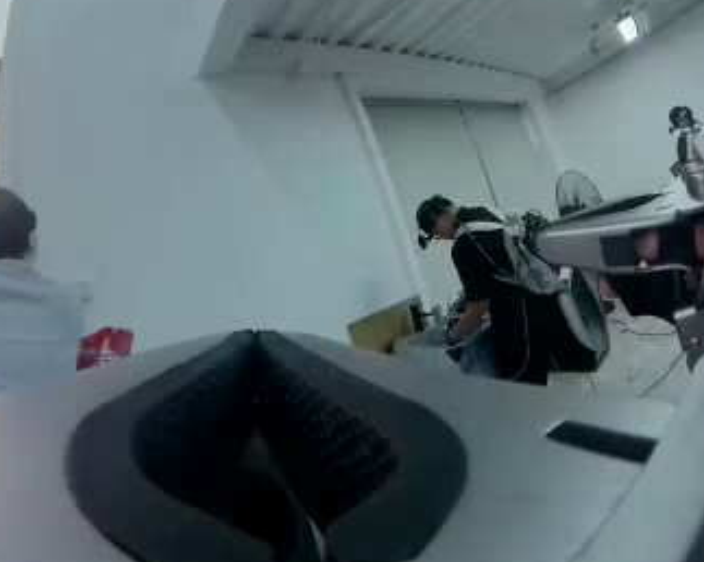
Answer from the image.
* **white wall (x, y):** x=140, y=164
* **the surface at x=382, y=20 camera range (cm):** 207
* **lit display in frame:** No.
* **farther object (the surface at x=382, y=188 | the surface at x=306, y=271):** surface at x=382, y=188
